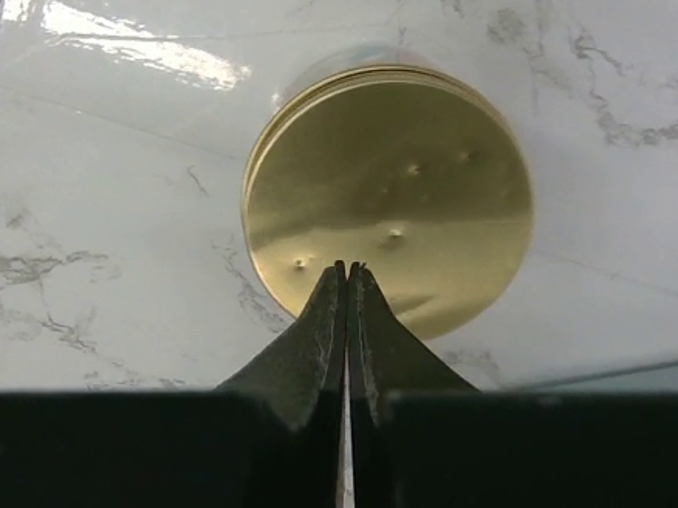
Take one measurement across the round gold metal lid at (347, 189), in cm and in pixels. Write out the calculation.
Physical size ≈ 8.1 cm
Edge pixels: (246, 171), (531, 222)
Apparent size = √((531 − 246)² + (222 − 171)²) = 290 px
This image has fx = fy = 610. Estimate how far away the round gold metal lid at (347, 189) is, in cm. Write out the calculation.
Depth = focal length × physical size ÷ apparent size = 610 × 8.1 ÷ 290 = 17.0 cm
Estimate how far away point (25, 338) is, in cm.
25.5
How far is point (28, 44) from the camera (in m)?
0.209
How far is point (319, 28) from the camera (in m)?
0.214
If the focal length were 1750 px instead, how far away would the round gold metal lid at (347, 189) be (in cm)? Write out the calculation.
Depth = focal length × physical size ÷ apparent size = 1750 × 8.1 ÷ 290 = 48.9 cm
